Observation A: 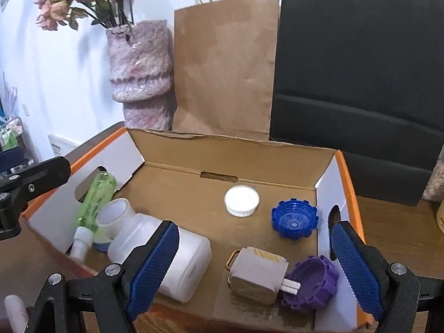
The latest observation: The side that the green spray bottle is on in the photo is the left.
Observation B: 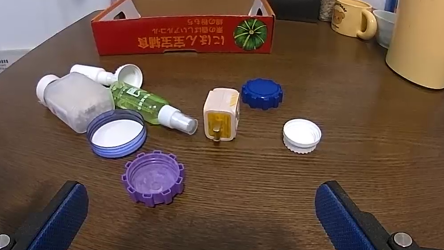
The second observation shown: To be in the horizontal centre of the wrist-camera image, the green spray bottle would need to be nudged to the right.
